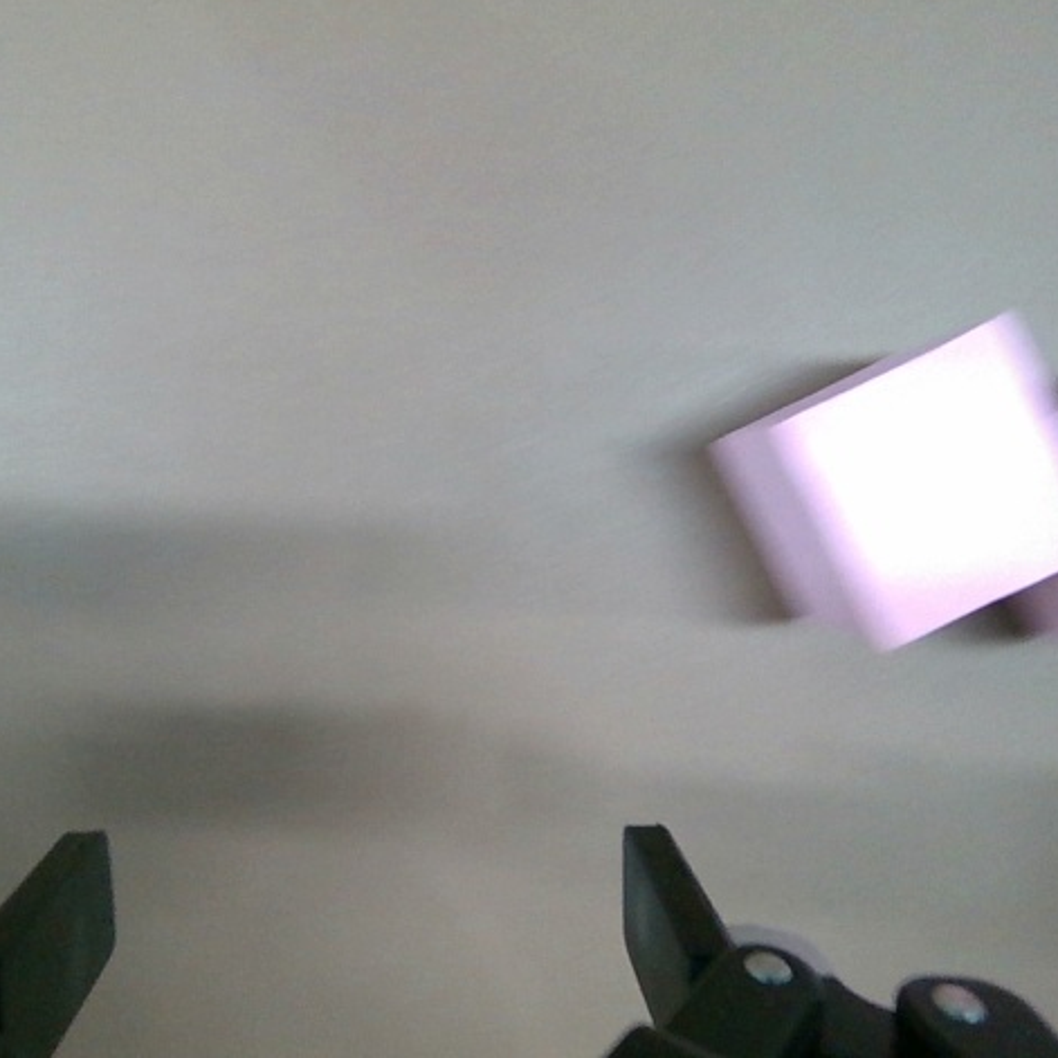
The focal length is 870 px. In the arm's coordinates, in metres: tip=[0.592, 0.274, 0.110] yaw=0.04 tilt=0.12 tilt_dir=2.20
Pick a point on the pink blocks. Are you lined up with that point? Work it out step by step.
Pink blocks: pixel (931, 484)
Where the gripper would land: (413, 705)
Gap right in the picture ~ 0.132 m
Gap up in the picture ~ 0.067 m
Picture right, in the arm's axes = (cos(yaw), sin(yaw)) = (cos(0.04), sin(0.04)) = (0.999, 0.040)
Picture up, in the arm's axes = (-sin(yaw), cos(yaw)) = (-0.040, 0.999)
Move = gap right * picture right + gap up * picture up = 0.132 * (0.999, 0.040) + 0.067 * (-0.040, 0.999) = (0.129, 0.072) m
Goal = tip + move = (0.592, 0.274) + (0.129, 0.072) = (0.721, 0.346) m
Length of the move = sqrt(0.129**2 + 0.072**2) = 0.148 m
Lined up (within 0.02 m)? 0.148 >= 0.02, so no
